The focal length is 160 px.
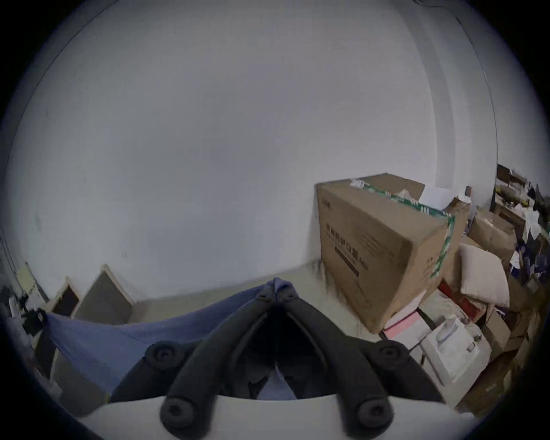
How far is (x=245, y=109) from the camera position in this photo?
61.9 centimetres

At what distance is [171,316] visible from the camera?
0.76 meters

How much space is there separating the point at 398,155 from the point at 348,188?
1.997 ft

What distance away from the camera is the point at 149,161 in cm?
60.6

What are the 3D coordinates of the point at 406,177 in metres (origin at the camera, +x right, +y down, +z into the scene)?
(1.013, -0.328, 0.959)

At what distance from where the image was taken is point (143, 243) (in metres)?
0.75

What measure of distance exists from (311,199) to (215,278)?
742 millimetres

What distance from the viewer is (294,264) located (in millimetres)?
1020

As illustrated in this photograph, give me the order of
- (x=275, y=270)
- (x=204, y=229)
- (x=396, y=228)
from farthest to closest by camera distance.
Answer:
(x=275, y=270) > (x=204, y=229) > (x=396, y=228)

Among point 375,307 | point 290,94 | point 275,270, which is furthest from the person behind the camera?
point 275,270

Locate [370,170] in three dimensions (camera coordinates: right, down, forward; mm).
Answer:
(590, -309, 870)

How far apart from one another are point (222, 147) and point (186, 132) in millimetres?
191

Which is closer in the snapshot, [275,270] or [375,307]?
[375,307]

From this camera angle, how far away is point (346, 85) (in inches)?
24.66

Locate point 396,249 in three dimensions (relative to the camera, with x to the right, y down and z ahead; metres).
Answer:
(0.341, 0.082, 0.370)

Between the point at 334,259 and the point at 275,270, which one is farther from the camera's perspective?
the point at 275,270

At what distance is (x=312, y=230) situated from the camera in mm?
952

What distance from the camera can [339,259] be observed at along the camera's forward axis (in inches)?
30.06

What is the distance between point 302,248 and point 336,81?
3.257ft

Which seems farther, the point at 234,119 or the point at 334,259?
the point at 334,259

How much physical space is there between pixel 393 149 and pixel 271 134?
0.83 metres

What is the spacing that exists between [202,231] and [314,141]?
2.430ft

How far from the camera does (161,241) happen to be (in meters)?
0.78
